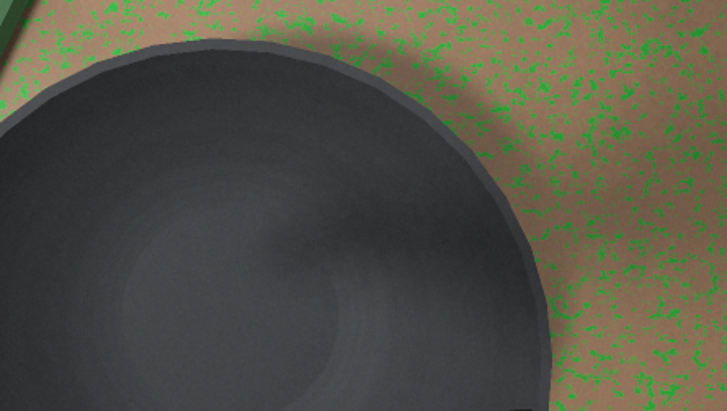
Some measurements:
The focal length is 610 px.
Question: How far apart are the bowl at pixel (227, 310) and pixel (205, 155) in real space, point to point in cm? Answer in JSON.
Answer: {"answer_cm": 5.7}

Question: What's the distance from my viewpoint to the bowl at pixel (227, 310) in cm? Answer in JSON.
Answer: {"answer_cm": 21.9}

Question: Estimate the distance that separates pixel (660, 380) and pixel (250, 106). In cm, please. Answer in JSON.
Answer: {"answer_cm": 18.4}

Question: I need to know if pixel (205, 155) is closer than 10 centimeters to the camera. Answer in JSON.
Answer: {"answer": false}

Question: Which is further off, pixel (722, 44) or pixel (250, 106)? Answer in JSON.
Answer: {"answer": "pixel (722, 44)"}

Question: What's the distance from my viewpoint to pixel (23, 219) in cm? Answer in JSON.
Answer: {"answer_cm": 17.9}

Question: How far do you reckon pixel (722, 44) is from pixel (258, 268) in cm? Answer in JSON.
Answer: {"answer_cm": 18.7}

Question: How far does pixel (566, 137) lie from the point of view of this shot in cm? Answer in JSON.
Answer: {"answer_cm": 23.8}

